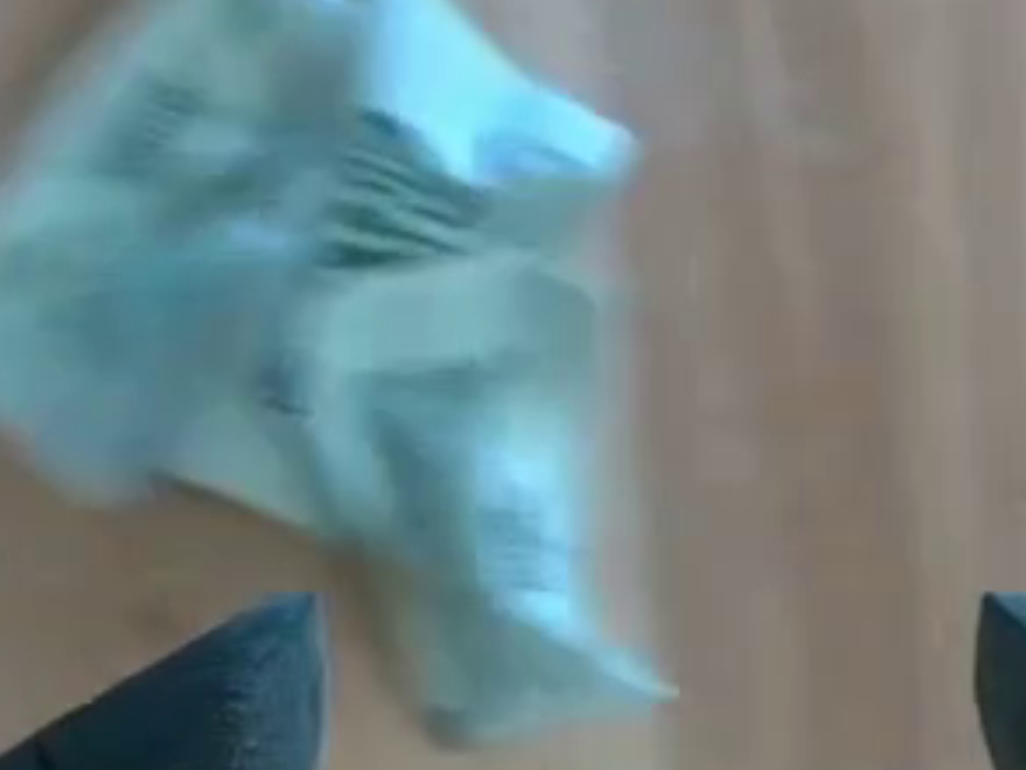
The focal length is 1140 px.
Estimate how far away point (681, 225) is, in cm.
13.5
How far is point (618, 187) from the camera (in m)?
0.133
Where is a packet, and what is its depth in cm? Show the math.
Position in the image: (99, 309)
Edges: (1, 429), (324, 2)
Apparent size = sqrt((324 - 1)**2 + (429 - 2)**2) = 535 px
Physical size ~ 5.9 cm
Distance = focal length * physical size / apparent size = 1140 * 5.9 / 535 = 12.6 cm
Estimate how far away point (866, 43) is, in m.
0.135
